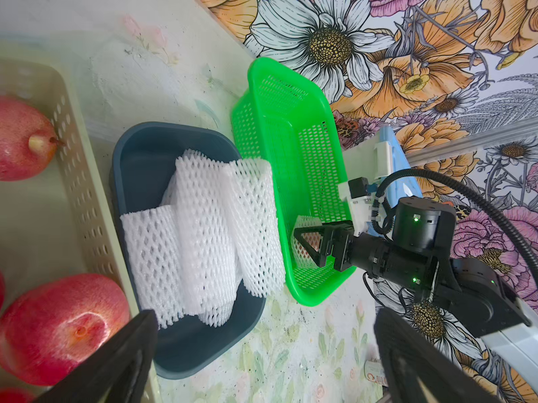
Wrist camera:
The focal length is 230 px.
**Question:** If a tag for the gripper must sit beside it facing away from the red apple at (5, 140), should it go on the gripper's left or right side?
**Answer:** right

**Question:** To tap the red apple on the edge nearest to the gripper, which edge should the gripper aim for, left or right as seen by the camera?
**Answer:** right

